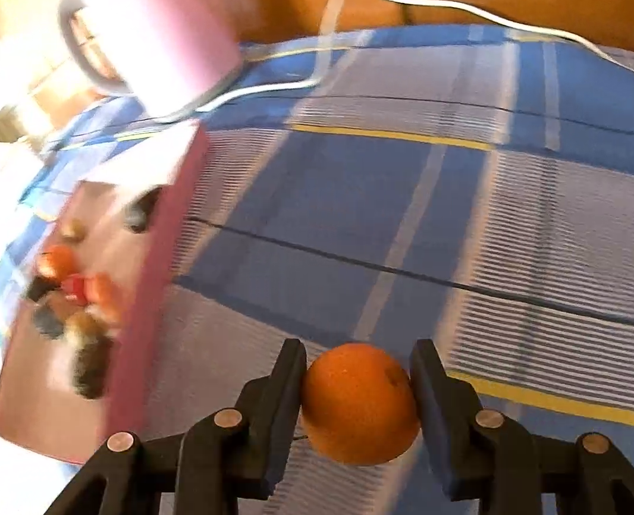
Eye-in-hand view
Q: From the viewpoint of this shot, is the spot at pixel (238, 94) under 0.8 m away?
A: yes
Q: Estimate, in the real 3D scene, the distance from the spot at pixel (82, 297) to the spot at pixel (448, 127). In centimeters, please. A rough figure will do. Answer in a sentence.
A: Measured point to point, the spot at pixel (82, 297) and the spot at pixel (448, 127) are 31 cm apart.
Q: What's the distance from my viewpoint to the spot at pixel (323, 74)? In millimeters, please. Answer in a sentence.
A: Measured from the camera, the spot at pixel (323, 74) is 344 mm away.
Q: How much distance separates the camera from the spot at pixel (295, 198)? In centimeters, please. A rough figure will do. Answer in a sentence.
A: The camera sees the spot at pixel (295, 198) at a depth of 25 cm.
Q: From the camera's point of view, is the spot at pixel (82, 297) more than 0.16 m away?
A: yes
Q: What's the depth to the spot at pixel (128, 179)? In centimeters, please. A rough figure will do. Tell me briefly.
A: The spot at pixel (128, 179) sits 36 cm from the camera.
